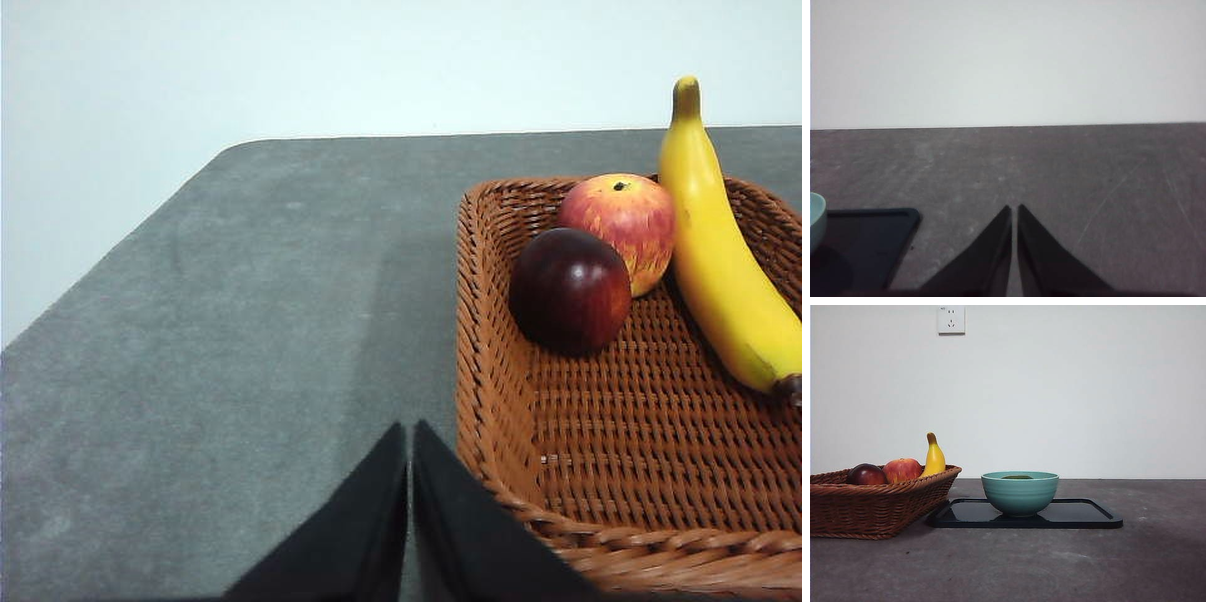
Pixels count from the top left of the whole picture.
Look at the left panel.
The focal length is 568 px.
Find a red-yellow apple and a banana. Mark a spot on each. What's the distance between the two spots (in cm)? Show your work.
Red-yellow apple: at (618, 223), depth ≈ 31.9 cm
Banana: at (714, 251), depth ≈ 31.8 cm
Gap across the image ≈ 5.6 cm
Depth gap = 31.9 − 31.8 = 0.1 cm
Total distance = √(gap across the image² + depth gap²) = √(5.6² + 0.1²) = 5.6 cm
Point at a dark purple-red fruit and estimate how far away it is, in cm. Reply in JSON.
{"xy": [571, 289], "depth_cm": 28.6}
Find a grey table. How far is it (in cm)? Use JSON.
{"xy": [250, 327], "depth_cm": 36.6}
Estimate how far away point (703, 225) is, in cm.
33.0
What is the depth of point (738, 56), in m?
0.642
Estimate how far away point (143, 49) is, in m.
0.663
